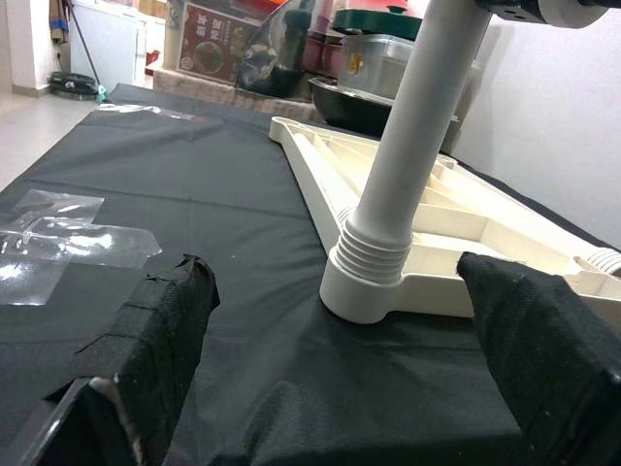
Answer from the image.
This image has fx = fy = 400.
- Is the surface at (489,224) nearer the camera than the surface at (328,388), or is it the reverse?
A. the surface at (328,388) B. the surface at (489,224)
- A
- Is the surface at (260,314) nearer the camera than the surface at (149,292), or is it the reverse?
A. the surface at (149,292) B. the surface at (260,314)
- A
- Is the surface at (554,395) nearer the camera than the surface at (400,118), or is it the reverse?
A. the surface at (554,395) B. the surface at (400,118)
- A
